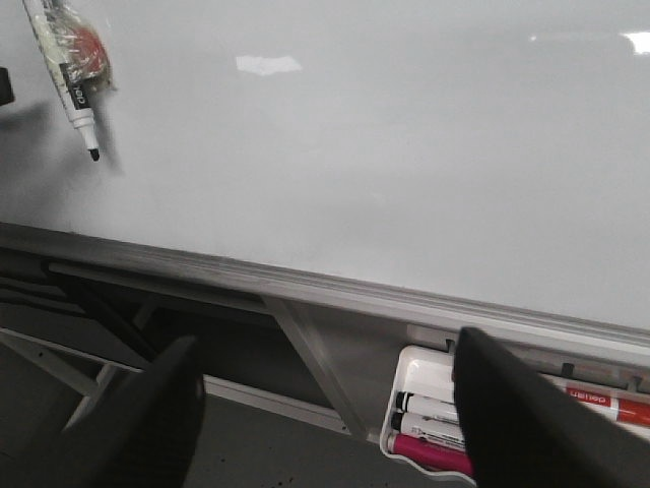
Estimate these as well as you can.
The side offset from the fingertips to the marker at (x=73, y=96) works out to 158 millimetres to the left.
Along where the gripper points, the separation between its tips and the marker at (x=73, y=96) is 230 millimetres.
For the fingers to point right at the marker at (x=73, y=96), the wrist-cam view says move up.
